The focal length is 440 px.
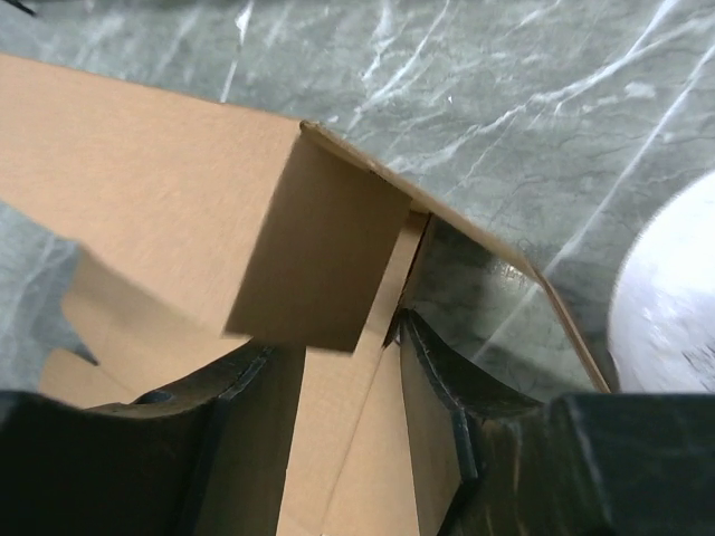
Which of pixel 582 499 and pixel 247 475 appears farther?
pixel 247 475

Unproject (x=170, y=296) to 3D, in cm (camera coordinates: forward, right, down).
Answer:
(10.1, -4.5, 0.7)

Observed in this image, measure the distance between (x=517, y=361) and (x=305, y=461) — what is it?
0.329 feet

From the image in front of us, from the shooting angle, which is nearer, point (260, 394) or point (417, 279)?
point (260, 394)

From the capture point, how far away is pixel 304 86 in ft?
0.706

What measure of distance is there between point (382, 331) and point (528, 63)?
0.117 meters

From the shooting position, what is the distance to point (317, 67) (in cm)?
21.3

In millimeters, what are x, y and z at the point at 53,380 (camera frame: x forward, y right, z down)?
(288, -207, 76)

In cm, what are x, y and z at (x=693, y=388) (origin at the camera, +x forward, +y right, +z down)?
(7.6, 5.7, 2.2)

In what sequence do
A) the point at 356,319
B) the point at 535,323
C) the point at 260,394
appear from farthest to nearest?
the point at 535,323 > the point at 356,319 > the point at 260,394

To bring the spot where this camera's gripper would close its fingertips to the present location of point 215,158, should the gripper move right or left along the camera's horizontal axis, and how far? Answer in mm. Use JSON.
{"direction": "left", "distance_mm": 30}

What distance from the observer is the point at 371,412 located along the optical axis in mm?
177

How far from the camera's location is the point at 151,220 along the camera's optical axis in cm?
10.9

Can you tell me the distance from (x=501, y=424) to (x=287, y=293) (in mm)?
68

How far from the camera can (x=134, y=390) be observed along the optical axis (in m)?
0.248

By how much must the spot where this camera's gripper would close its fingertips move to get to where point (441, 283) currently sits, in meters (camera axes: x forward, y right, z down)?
(0.020, 0.034, -0.012)

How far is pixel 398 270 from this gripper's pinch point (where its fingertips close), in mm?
36

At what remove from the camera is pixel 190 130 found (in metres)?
0.109

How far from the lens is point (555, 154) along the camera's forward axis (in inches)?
6.07

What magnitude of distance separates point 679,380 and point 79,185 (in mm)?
155

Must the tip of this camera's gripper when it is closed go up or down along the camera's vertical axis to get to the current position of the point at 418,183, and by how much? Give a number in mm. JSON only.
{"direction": "up", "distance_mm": 52}

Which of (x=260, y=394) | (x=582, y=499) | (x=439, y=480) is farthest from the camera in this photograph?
(x=260, y=394)

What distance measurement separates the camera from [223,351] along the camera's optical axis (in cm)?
21.8

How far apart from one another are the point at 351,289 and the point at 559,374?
0.258 ft

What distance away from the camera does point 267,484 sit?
3.87 inches

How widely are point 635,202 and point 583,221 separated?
16 mm

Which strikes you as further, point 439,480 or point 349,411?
point 349,411
